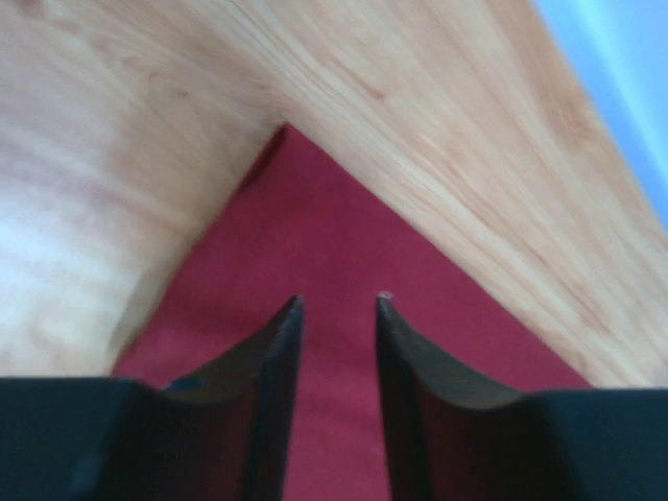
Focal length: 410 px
Along the viewing direction, how far away is the surface at (347, 261) (m)? Number only.
Answer:
0.203
the depth at the surface at (76, 349) (m)? Number only.
Answer:
0.162
Tell me which of the surface at (194, 327) and the surface at (488, 222) is more distant from the lens.
Answer:
surface at (488, 222)
Camera-to-surface at (92, 476) range (m)? Number only.
Answer:
0.029
